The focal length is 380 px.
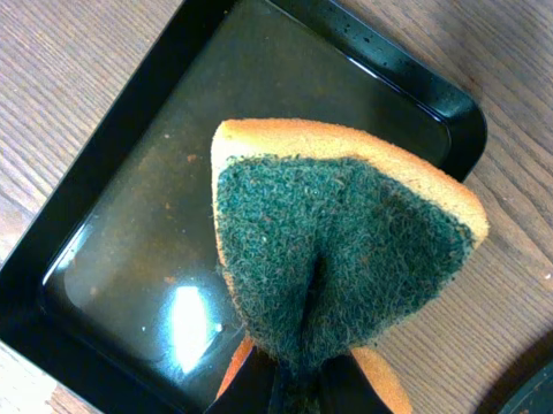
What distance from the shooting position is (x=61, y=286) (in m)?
0.266

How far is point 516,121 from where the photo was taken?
23.8 cm

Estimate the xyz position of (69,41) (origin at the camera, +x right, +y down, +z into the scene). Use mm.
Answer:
(-143, -114, 267)

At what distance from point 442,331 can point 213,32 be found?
0.832ft

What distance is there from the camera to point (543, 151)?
0.776 ft

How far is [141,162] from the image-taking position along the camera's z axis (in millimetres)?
259

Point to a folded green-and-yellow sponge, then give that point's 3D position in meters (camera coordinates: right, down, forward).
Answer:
[345, 243], at (0.014, 0.007, 0.073)

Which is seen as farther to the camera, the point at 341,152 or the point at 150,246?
the point at 150,246

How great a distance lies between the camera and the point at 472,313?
0.243 metres

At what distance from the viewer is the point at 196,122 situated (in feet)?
0.838

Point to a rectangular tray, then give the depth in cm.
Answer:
[104,265], 26.4 cm

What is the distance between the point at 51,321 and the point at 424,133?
282 millimetres

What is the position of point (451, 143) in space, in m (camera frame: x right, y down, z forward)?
(0.114, -0.042, 0.237)

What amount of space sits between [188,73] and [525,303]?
0.275 metres

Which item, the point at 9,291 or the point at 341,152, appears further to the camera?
the point at 9,291

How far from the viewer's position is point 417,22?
243 mm

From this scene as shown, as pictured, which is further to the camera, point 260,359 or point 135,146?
point 135,146

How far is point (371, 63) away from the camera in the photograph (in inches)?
9.35

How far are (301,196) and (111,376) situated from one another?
24.5cm
